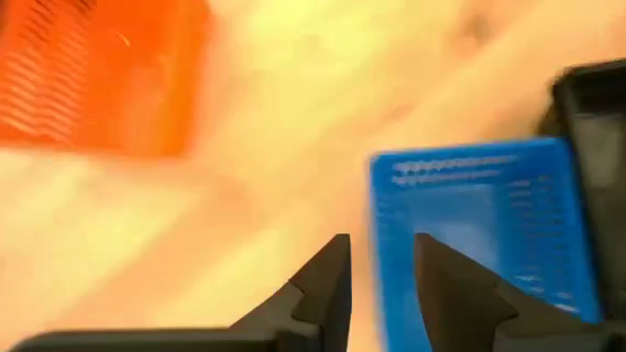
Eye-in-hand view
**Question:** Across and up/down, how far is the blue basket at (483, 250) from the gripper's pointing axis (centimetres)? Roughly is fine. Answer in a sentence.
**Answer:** To line the gripper up with the blue basket at (483, 250) in its own frame, it should move 8cm right and 7cm down.

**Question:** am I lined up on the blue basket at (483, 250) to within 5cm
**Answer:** no

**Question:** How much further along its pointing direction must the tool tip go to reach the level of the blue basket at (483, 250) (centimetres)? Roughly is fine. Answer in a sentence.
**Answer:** The approach-axis offset between the TCP and the blue basket at (483, 250) is 12cm.

